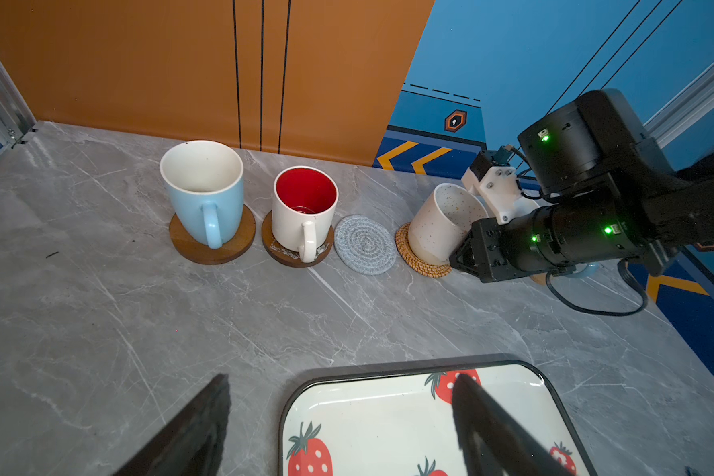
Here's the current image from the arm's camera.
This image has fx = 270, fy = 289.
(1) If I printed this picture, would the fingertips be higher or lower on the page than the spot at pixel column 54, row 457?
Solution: higher
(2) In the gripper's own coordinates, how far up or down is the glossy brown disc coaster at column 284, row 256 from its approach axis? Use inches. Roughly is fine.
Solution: down by 4 inches
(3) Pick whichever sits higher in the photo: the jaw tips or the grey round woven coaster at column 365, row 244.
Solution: the grey round woven coaster at column 365, row 244
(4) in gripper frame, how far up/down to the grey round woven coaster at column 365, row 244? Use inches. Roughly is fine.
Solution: down by 5 inches
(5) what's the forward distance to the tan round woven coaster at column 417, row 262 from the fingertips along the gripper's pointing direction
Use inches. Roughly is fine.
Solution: 12 inches
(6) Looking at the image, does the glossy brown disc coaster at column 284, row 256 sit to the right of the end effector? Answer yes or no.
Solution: no
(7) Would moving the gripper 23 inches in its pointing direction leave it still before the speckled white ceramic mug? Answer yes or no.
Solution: no
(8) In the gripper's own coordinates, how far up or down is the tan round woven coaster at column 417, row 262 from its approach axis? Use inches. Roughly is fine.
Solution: down by 6 inches
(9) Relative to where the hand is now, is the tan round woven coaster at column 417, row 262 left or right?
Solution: right
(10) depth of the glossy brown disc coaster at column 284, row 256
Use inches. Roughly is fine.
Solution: 15 inches
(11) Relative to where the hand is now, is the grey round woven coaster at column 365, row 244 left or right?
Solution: right
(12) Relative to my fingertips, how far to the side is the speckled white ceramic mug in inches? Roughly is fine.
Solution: right by 5 inches
